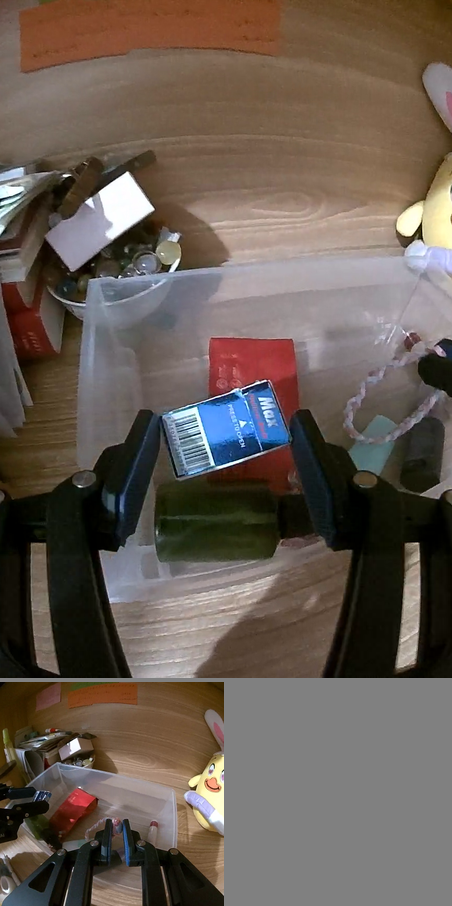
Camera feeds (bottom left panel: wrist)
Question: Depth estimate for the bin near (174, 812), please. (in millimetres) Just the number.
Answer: 123

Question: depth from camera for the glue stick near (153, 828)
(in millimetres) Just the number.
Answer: 170

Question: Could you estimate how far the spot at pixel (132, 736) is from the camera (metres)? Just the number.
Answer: 0.240

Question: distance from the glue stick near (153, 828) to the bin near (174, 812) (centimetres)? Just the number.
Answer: 6.0

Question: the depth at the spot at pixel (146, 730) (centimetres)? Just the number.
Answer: 21.8

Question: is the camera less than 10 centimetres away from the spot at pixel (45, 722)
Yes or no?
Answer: no

